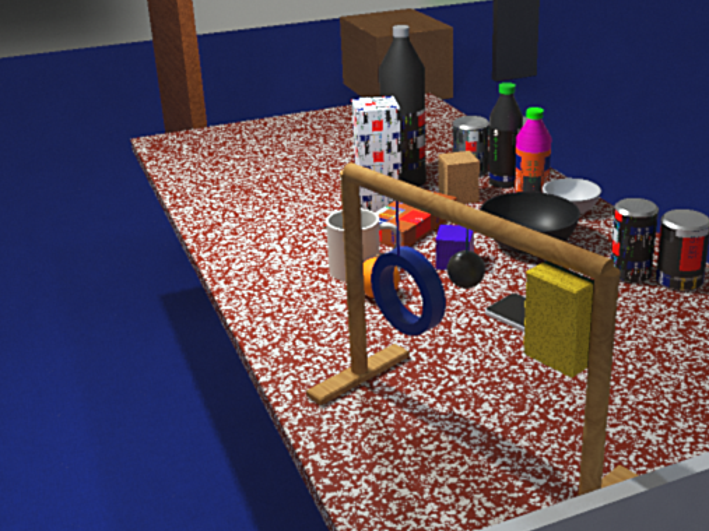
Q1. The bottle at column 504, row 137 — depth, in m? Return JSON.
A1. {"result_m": 1.78}

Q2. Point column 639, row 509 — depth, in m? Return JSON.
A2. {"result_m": 0.90}

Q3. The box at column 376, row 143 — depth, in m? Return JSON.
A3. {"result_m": 1.69}

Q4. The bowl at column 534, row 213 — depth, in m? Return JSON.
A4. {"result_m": 1.65}

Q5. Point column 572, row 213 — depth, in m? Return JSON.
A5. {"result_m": 1.59}

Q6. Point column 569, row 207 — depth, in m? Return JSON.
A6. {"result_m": 1.60}

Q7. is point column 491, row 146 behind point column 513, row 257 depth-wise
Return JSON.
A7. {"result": true}

